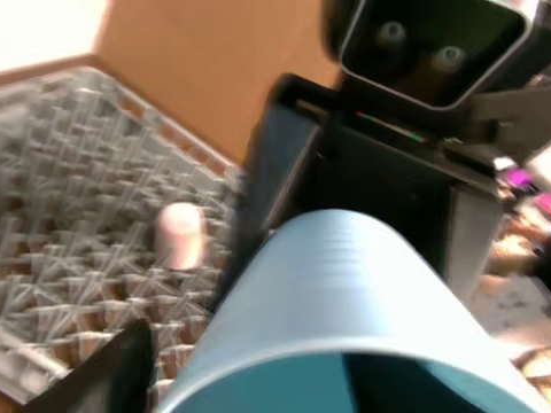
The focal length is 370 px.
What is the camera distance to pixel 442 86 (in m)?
0.13

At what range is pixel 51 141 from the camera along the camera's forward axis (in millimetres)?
576

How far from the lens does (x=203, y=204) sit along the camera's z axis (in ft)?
2.35

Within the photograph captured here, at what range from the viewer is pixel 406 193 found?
0.14 m

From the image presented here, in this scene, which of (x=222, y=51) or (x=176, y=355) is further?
(x=222, y=51)

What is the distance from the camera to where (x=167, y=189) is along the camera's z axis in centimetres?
68.2

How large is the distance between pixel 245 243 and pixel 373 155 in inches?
2.27

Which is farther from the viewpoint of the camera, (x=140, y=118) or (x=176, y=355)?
(x=140, y=118)

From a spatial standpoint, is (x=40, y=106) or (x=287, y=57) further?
(x=287, y=57)

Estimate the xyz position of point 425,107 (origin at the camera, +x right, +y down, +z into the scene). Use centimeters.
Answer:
(5.4, -3.6, 13.7)

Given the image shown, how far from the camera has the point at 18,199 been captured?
49.0 centimetres

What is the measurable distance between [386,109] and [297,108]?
0.03 meters

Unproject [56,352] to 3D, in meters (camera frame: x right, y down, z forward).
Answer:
(-0.242, 0.162, 0.395)

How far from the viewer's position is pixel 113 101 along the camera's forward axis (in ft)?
2.25

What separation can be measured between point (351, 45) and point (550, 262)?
342 mm

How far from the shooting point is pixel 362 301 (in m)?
0.07

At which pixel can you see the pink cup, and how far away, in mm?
(179, 234), 507 mm

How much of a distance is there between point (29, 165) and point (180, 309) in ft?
1.02
